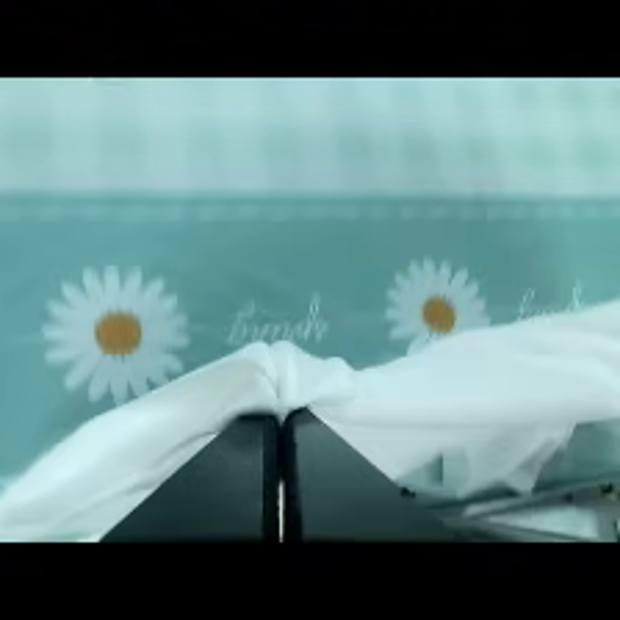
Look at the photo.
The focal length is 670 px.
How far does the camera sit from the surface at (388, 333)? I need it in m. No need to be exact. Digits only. 0.63
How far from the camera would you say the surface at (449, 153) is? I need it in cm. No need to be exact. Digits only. 71
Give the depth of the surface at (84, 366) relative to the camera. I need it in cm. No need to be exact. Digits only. 53
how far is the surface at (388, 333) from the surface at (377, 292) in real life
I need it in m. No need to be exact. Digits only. 0.04
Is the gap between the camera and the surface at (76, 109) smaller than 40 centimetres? No.
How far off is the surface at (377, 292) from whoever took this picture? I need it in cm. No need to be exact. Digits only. 64
